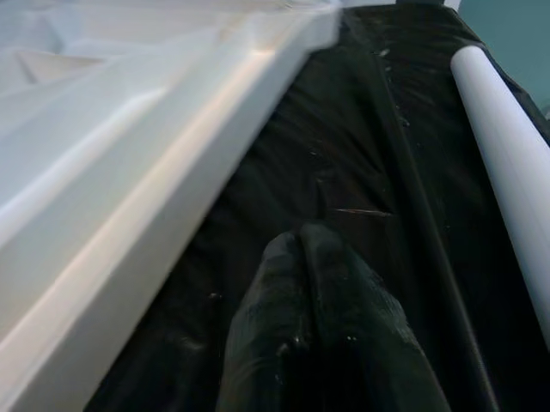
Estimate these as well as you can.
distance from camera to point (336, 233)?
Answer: 81 mm
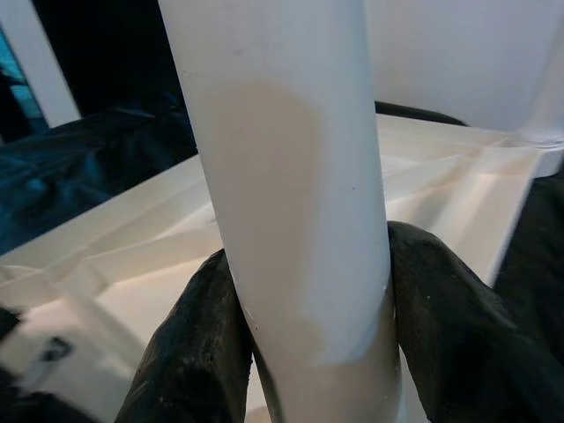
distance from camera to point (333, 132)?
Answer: 61 mm
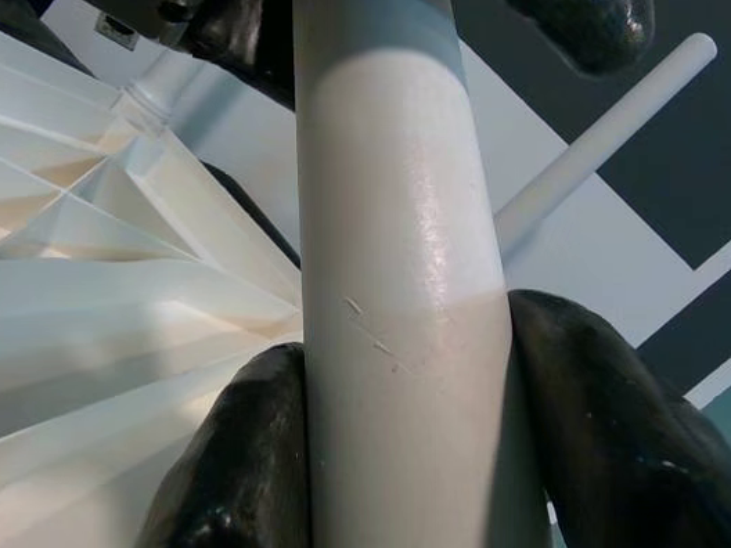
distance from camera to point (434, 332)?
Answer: 77 mm
